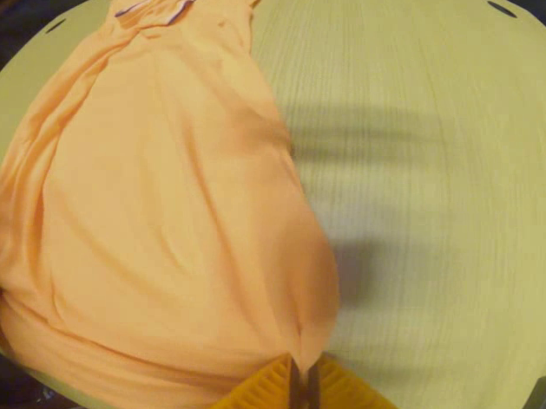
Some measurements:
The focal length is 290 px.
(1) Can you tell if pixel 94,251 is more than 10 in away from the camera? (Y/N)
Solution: N
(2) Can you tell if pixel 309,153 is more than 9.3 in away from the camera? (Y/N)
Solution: N
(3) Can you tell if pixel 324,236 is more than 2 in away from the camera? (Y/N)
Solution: Y
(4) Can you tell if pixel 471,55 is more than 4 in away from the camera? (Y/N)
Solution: Y
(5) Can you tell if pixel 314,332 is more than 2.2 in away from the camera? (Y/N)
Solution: Y
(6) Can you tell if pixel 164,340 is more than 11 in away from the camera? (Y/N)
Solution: N
